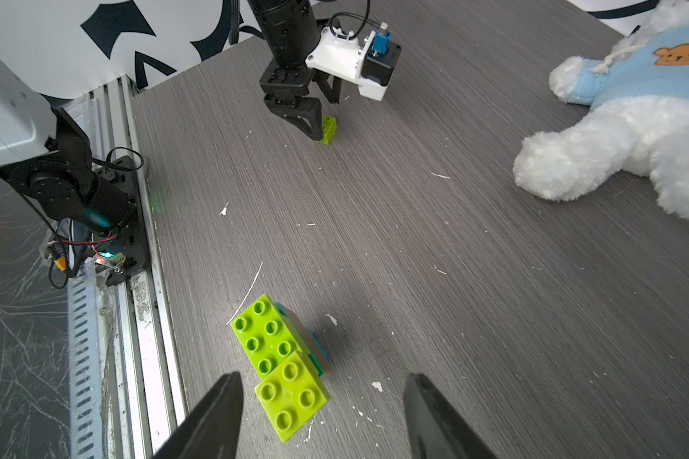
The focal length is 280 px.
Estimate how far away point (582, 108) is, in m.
0.36
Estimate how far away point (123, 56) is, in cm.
55.1
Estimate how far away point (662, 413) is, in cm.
23.3
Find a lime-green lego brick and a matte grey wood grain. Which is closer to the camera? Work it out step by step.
Lime-green lego brick: pixel (291, 392), depth: about 15.9 cm
Matte grey wood grain: pixel (565, 314), depth: about 27.3 cm
Comparison: 15.9 < 27.3
Answer: lime-green lego brick
